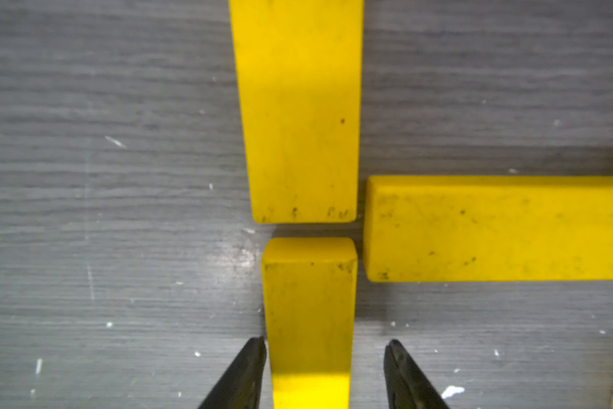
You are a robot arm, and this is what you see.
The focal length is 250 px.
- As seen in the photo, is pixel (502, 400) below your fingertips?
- yes
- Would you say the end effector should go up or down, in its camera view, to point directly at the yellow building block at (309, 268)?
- up
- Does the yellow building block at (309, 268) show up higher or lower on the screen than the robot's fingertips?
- higher
